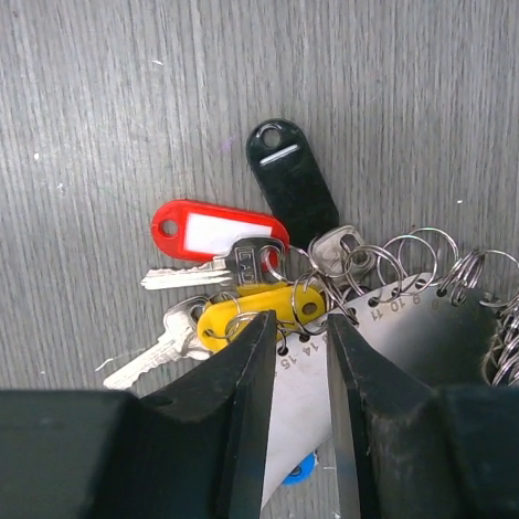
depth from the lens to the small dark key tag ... 153 millimetres
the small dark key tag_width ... 21 millimetres
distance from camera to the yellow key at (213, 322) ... 160 millimetres
